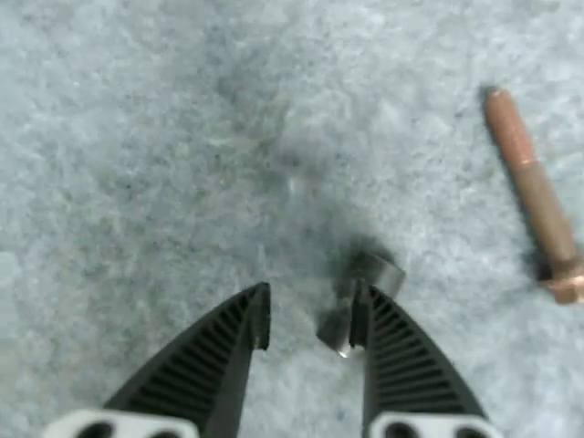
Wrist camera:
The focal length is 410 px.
From where the camera is, is the point at (x=40, y=163) the more distant one compared to the short dark sleeve located at (x=375, y=273)? (yes/no)
=> Yes
How much distance separates the camera from the point at (x=203, y=246) in centimetres?
=> 15.3 cm
Work out how far the copper bolt located at (x=533, y=196) is from the short dark sleeve located at (x=375, y=273). Use centimetres.
=> 5.7 cm
Now find how far the point at (x=482, y=296) is from the point at (x=118, y=44). Use centimetres.
=> 16.7 cm
How far back from the lens is the copper bolt located at (x=533, y=196) in centimetres?
=> 13.5 cm
Which of these two is further from the camera: the point at (x=431, y=322), the point at (x=118, y=44)?
=> The point at (x=118, y=44)
